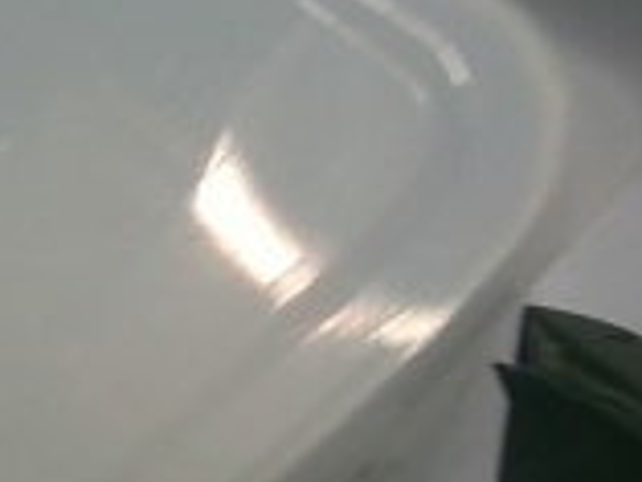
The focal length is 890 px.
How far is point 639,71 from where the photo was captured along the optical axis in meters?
0.19

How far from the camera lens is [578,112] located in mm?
185

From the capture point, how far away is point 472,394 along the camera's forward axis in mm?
160

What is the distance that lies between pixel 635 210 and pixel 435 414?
52 millimetres

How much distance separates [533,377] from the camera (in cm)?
9.3

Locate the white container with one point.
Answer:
[132,234]

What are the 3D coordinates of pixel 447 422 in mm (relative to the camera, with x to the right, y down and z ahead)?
(21, 32, 159)

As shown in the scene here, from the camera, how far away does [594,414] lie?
0.09m

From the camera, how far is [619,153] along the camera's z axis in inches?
7.03

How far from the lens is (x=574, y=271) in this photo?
0.558 ft

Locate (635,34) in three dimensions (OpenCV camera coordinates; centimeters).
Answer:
(6.0, -4.0, 19.4)

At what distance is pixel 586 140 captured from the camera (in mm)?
180
